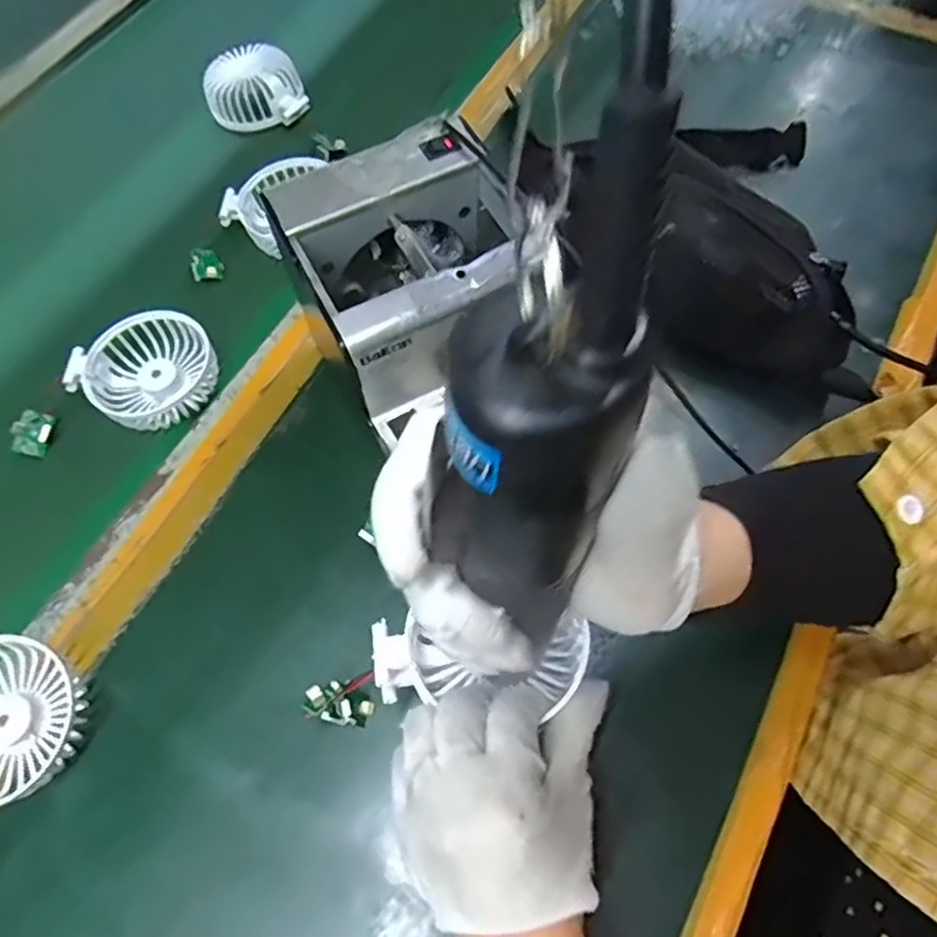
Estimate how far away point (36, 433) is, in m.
0.47
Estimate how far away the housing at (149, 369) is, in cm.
48.2
